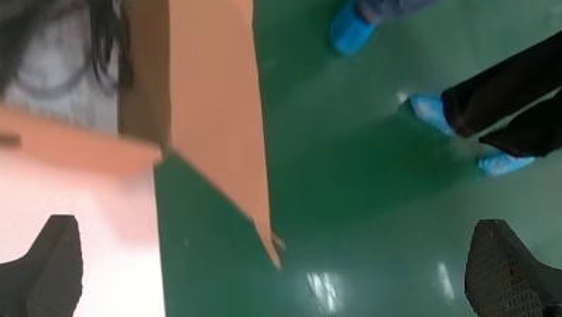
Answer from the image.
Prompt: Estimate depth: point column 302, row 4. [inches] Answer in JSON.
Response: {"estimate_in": 68.8}

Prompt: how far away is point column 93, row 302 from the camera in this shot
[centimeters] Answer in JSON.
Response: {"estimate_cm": 35.3}

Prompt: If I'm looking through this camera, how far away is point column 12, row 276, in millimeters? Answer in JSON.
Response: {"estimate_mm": 112}

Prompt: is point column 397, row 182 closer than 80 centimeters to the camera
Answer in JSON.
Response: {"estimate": false}

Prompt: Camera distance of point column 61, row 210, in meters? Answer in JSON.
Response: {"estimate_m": 0.360}

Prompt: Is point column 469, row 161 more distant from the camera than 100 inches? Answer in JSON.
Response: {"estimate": false}

